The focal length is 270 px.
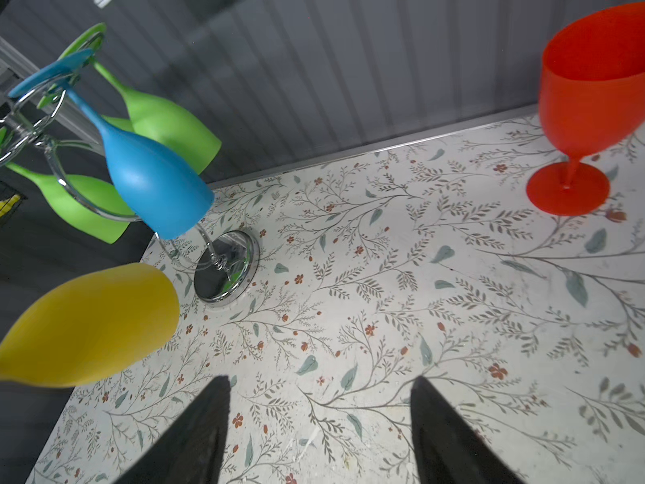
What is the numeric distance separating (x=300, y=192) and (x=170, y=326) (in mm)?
355

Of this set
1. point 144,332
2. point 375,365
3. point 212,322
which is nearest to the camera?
point 144,332

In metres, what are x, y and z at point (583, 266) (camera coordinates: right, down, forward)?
(0.271, 0.024, 0.285)

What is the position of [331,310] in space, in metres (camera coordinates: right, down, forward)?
(0.012, 0.092, 0.391)

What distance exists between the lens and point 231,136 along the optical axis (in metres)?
0.606

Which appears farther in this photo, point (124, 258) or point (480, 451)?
point (124, 258)

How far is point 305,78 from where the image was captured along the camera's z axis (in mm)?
458

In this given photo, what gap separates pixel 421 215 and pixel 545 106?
0.603 ft

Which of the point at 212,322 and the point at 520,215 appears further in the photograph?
the point at 212,322

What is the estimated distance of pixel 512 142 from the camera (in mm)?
387

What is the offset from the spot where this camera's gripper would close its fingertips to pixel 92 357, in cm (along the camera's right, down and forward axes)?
(-15.5, 2.6, 9.0)

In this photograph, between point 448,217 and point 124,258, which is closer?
point 448,217

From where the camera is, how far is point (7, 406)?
522mm

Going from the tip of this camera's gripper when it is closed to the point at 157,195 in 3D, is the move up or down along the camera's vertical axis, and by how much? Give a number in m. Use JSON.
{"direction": "up", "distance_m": 0.094}

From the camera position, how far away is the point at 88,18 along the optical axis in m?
0.438

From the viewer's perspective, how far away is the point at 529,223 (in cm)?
32.7

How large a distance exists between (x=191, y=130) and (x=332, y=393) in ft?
1.189

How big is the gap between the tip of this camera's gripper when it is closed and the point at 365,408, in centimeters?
26.0

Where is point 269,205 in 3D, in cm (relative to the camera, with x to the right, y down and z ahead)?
(-11.4, -7.2, 56.9)

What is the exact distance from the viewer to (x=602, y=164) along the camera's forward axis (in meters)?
0.321

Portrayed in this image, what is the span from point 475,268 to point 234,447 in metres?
0.376

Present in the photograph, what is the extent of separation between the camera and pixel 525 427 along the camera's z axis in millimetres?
250

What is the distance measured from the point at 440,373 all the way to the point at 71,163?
0.839m

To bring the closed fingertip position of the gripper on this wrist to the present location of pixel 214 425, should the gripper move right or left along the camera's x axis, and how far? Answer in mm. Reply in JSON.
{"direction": "left", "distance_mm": 28}

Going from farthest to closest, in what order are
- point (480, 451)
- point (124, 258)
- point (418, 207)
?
point (124, 258), point (418, 207), point (480, 451)

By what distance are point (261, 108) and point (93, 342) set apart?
1.524 ft

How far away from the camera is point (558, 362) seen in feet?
0.854
